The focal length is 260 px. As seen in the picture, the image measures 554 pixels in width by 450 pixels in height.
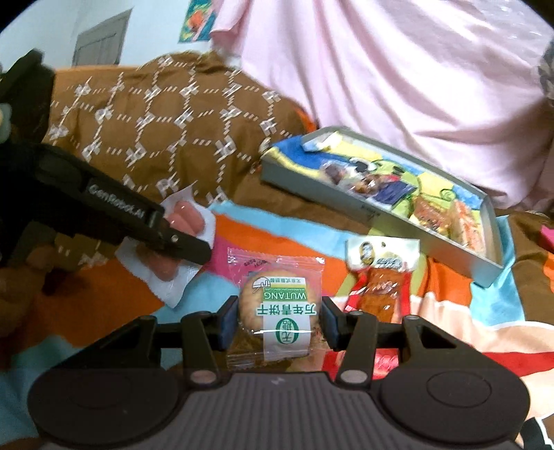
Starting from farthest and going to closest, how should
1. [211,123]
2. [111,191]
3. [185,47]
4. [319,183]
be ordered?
[185,47] → [211,123] → [319,183] → [111,191]

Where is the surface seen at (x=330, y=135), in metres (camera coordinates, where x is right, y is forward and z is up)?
(0.105, 0.491, 0.217)

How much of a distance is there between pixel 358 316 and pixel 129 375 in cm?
8.4

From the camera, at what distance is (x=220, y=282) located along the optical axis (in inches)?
9.84

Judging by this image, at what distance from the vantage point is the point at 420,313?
216 mm

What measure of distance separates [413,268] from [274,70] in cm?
51.7

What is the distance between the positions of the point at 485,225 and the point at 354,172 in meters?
0.248

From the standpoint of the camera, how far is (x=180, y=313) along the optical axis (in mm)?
215

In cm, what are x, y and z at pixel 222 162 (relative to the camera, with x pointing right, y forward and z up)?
(-8.0, 34.4, 10.9)

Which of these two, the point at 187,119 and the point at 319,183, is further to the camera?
the point at 187,119

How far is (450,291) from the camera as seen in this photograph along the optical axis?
231mm

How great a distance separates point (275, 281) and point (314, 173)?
0.281 metres

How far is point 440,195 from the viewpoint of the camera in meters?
0.392

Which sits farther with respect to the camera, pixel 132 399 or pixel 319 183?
pixel 319 183

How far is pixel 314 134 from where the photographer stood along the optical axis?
1.476 ft

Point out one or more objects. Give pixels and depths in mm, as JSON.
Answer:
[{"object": "shallow grey rectangular tray", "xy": [312, 187], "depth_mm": 322}, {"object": "green-and-white label", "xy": [277, 308], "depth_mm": 125}, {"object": "white header", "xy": [392, 252], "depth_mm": 257}]

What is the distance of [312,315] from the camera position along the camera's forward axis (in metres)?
0.123

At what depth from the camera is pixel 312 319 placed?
4.80 inches
